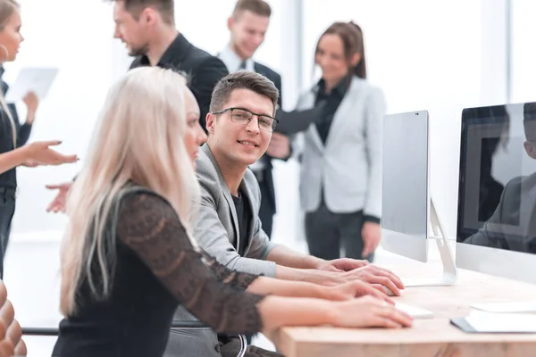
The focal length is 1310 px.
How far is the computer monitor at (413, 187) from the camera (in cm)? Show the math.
Edge pixels: (392, 113), (424, 286)
True span ≈ 39.5 cm
Span in the image = √((424 − 392)² + (286 − 113)²) = 176 px
Distance = focal length × true span / span in the image = 1310 × 39.5 / 176 = 294.0 cm
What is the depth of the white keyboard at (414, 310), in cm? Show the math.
Edge pixels: (395, 305), (433, 316)
True span ≈ 7.6 cm
Span in the image = √((433 − 395)² + (316 − 305)²) = 40 px
Distance = focal length × true span / span in the image = 1310 × 7.6 / 40 = 248.9 cm
